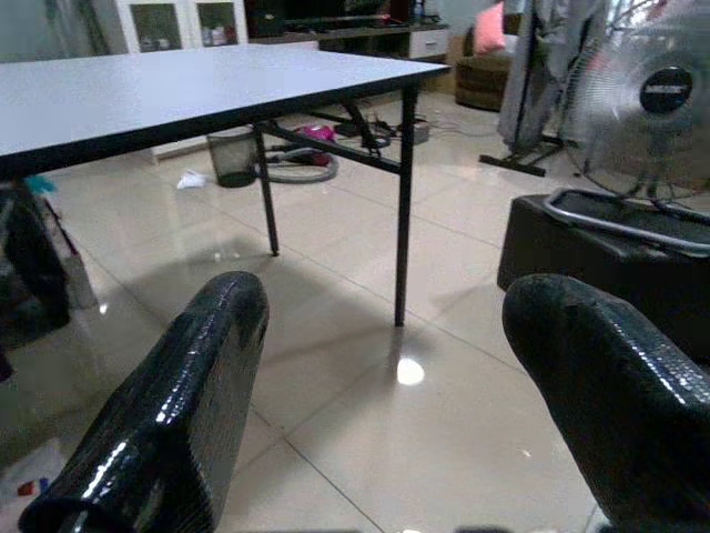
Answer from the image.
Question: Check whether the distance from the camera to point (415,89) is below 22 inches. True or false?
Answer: false

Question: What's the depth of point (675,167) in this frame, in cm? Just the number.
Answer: 97.7

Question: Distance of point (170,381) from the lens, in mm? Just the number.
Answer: 62

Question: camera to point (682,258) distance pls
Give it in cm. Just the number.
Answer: 93.0

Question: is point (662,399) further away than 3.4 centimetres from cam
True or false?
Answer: true

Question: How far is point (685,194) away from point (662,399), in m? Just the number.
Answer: 1.253

